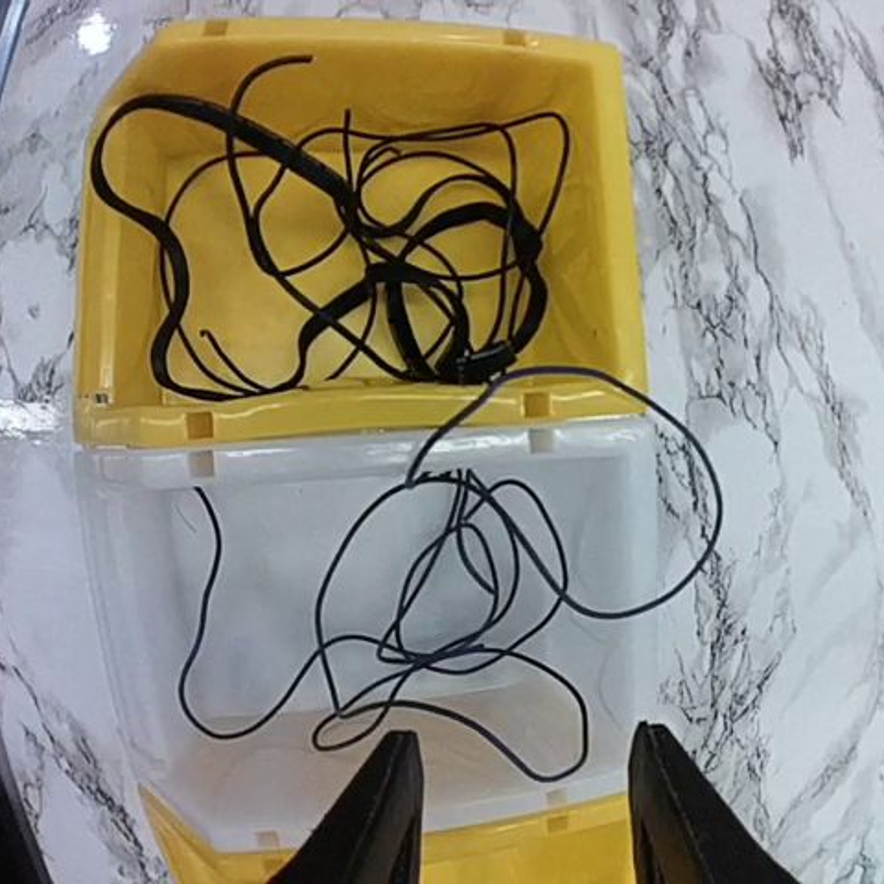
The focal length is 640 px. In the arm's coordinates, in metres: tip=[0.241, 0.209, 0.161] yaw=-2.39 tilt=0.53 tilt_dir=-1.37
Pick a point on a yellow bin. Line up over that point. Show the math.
Yellow bin: pixel (404, 74)
Spot straight below the gripper: (410, 571)
Error right in the picture ≈ -0.011 m
Error up in the picture ≈ 0.162 m
Picture right, in the arm's axes = (cos(yaw), sin(yaw)) = (cos(-2.39), sin(-2.39)) = (-0.731, -0.683)
Picture up, in the arm's axes = (-sin(yaw), cos(yaw)) = (0.683, -0.731)
Move = error right · picture right + error up · picture up = -0.011 · (-0.731, -0.683) + 0.162 · (0.683, -0.731) = (0.119, -0.111) m
Goal = tip + move = (0.241, 0.209) + (0.119, -0.111) = (0.360, 0.098) m
Length of the move = √(0.119² + (-0.111)²) = 0.163 m
Lined up to begin with (within 0.02 m)? 0.163 ≥ 0.02, so no
